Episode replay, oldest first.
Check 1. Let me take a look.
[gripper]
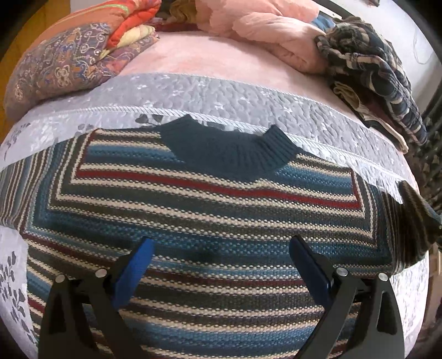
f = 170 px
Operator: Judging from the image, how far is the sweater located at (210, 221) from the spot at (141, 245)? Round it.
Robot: 8 centimetres
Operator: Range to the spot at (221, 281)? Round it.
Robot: 14 centimetres
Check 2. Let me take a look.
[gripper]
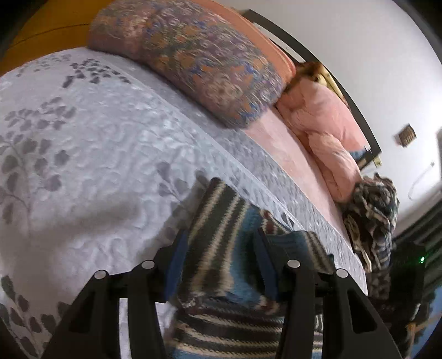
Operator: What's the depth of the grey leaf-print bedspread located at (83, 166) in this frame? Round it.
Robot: 15 centimetres
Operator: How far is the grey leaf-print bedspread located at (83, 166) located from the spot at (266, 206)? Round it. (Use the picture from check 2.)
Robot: 30 centimetres
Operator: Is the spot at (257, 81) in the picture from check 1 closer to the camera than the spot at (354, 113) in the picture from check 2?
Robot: yep
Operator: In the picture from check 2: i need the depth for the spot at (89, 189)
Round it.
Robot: 14 centimetres
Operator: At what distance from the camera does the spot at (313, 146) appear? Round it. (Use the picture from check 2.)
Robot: 73 centimetres
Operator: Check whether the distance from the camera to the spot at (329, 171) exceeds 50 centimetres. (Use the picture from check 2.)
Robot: yep
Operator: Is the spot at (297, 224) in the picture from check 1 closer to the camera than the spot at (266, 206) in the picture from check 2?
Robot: yep
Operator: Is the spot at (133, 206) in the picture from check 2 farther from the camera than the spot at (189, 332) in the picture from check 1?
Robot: yep
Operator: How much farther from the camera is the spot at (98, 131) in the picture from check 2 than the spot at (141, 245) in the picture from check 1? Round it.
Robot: 8 centimetres
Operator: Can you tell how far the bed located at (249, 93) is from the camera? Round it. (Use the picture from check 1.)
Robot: 30 centimetres
